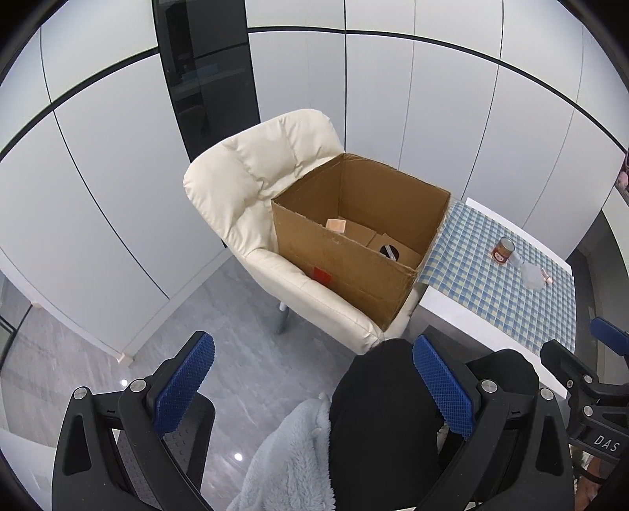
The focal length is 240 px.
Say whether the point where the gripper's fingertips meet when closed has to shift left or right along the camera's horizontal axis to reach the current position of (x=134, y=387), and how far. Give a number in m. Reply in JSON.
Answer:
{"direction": "left", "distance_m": 0.061}

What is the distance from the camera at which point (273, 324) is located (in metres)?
0.973

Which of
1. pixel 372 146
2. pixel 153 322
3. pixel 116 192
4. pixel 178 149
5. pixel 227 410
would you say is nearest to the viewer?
pixel 116 192

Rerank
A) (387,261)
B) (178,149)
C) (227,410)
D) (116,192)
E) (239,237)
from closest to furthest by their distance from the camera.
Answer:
(387,261)
(239,237)
(116,192)
(178,149)
(227,410)

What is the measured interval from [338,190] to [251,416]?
2.694 ft

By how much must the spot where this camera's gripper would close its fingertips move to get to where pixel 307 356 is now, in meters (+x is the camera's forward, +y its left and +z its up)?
(0.753, 0.022, -0.311)

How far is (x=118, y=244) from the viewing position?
642 mm

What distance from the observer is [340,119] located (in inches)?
54.70

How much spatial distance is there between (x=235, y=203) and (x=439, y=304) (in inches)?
20.08

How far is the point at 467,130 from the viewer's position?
981 millimetres

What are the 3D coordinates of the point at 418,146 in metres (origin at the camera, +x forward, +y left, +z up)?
(1.260, -0.652, 0.740)

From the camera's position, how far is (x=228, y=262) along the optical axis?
118.6 centimetres

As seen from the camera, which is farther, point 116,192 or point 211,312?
point 211,312

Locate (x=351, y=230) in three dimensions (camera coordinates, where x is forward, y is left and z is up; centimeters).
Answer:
(69.2, -11.0, 10.6)

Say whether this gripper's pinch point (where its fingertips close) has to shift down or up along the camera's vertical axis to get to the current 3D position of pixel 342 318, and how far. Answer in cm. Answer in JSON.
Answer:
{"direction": "down", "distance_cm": 5.4}

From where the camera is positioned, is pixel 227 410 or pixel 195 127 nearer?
pixel 195 127

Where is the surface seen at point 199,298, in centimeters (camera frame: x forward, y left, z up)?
(106.3, 54.5, -15.1)

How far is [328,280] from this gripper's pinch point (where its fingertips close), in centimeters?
37.4

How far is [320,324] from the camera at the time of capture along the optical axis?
0.484m

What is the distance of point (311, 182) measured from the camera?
53.9cm

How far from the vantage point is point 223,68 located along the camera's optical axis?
0.616 m

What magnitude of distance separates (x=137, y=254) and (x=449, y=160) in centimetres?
165.7

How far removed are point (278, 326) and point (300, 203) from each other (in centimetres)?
57.8

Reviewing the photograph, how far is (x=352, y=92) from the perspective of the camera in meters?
1.241

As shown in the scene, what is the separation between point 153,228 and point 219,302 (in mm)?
456

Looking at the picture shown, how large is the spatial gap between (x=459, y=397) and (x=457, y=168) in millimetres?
1525

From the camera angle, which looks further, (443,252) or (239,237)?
(443,252)
